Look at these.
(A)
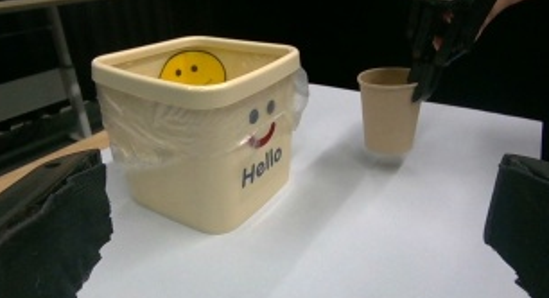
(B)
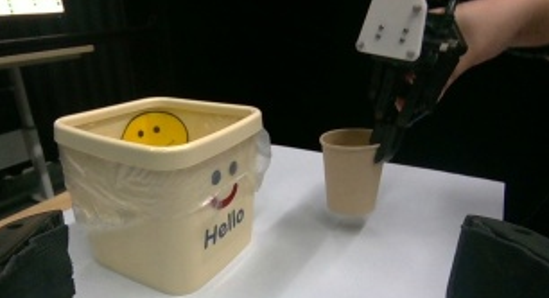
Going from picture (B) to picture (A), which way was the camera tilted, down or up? Down
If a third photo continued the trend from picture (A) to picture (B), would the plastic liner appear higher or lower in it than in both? Lower
